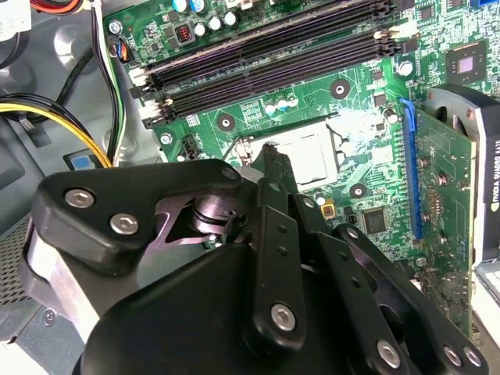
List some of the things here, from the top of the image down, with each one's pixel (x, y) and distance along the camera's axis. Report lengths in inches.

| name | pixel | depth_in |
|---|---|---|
| black cable | [21, 39] | 5.2 |
| black cable | [66, 91] | 8.3 |
| black cable | [50, 105] | 6.6 |
| green motherboard | [342, 132] | 8.1 |
| black cable | [112, 145] | 8.1 |
| yellow cable | [101, 157] | 7.8 |

